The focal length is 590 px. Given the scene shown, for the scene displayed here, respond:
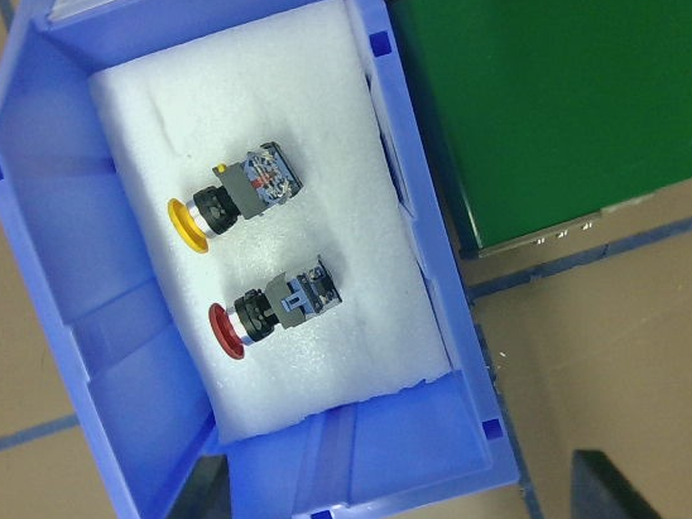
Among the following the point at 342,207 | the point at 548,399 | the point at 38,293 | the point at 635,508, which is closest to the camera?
the point at 635,508

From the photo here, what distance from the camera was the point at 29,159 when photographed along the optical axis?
0.298m

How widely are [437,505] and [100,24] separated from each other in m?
0.399

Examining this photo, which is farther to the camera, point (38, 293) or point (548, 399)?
point (548, 399)

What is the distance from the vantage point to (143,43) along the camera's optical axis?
14.30 inches

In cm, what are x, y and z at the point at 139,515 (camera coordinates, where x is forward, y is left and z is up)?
(30.1, 10.6, -13.2)

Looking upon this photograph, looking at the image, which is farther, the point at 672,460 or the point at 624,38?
the point at 672,460

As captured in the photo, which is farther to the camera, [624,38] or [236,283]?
[236,283]

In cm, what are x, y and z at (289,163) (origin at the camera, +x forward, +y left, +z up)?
(37.7, 3.6, 6.2)

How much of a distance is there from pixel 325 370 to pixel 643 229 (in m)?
0.240

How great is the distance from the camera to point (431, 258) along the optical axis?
0.273 m

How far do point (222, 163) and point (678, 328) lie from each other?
336mm

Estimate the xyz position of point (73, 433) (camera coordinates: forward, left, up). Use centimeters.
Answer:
(44.4, 20.6, -13.2)

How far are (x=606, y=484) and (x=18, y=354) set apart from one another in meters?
0.432

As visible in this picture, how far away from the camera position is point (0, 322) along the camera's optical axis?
43.3cm

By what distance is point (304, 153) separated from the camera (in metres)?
0.376

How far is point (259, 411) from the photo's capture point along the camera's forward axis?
15.72 inches

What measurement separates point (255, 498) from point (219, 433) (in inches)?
3.33

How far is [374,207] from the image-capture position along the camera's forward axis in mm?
379

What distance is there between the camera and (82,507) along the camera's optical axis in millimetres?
452

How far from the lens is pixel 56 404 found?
17.36 inches

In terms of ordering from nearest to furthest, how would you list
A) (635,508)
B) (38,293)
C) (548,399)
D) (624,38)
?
(635,508) → (38,293) → (624,38) → (548,399)

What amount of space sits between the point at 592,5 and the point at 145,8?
25.0 cm
